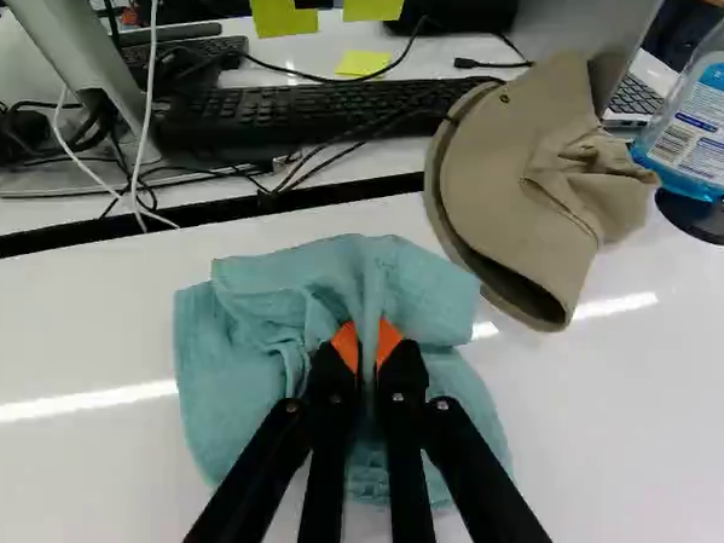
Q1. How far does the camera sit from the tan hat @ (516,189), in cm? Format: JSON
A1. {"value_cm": 28.1}

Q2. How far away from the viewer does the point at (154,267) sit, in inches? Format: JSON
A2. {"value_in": 10.1}

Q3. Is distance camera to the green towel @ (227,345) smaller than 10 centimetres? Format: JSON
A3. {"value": false}

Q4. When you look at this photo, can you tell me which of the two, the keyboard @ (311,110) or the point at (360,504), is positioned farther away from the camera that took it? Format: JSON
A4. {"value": "keyboard @ (311,110)"}

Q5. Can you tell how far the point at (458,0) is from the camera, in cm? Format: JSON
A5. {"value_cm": 51.6}

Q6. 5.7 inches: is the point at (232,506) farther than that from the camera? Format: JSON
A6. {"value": false}

